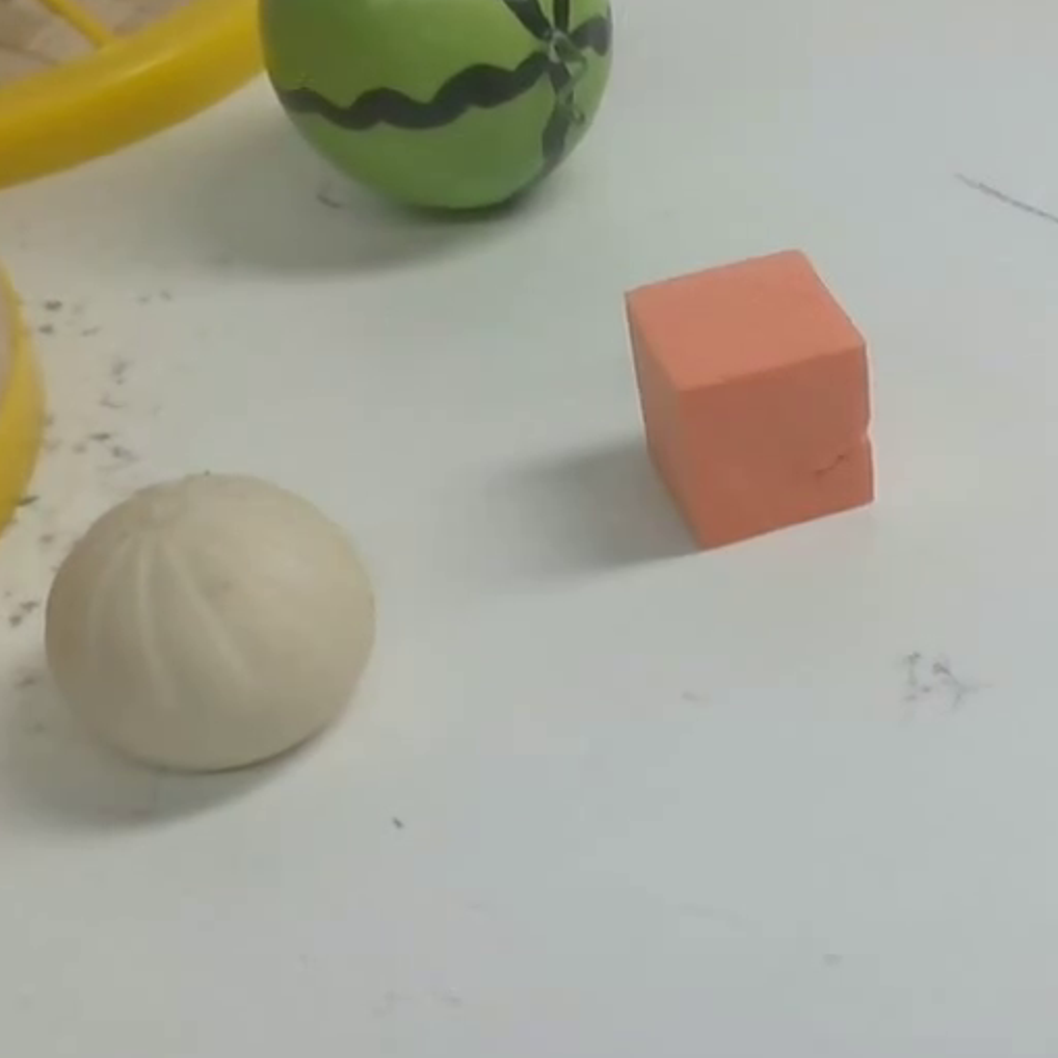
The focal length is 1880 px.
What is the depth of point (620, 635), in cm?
31.7
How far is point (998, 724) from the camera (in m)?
0.295
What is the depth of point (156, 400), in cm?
37.9
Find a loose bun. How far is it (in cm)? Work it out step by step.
Location: (208, 620)
Endpoints: (44, 623), (375, 623)
Span in pixels = 375 − 44 = 331 px
Real span ≈ 4.9 cm
Distance from the camera = focal length × real span / span in pixels = 1880 × 4.9 / 331 = 27.8 cm
